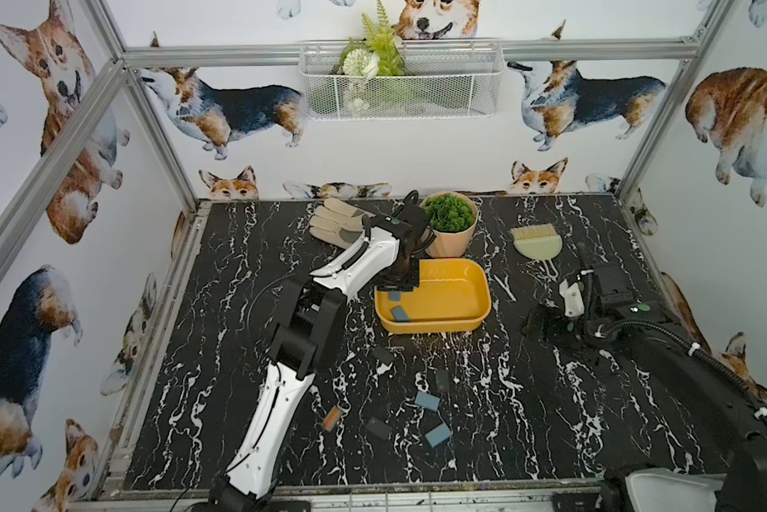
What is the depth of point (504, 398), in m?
0.889
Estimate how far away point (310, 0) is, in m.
0.883
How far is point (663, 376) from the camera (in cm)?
55.9
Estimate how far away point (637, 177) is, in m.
1.204
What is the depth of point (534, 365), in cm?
94.6
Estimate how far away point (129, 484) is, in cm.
80.3
